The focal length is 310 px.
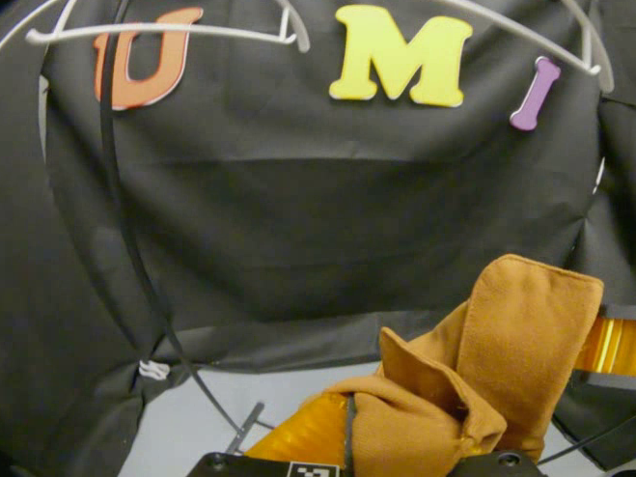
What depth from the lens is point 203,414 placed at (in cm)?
80.6

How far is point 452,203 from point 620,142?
1.904 feet

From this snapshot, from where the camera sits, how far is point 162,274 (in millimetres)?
782

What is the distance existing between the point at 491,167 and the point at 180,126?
0.778 metres

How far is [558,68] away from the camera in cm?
51.3

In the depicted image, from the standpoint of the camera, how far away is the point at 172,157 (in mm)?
637

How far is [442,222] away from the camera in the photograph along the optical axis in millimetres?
767

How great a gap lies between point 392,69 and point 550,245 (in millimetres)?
770

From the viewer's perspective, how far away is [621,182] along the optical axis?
55.8 cm

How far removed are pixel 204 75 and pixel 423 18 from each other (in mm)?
520

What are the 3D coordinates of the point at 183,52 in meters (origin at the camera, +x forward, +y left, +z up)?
(0.535, 0.329, 0.475)

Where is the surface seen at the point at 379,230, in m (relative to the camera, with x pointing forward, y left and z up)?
(0.756, -0.153, 0.024)

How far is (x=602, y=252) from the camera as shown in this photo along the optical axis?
27.46 inches

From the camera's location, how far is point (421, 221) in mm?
757

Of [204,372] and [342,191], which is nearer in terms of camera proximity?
[342,191]

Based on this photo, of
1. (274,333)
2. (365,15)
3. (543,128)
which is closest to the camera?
(365,15)

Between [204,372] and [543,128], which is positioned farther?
[204,372]
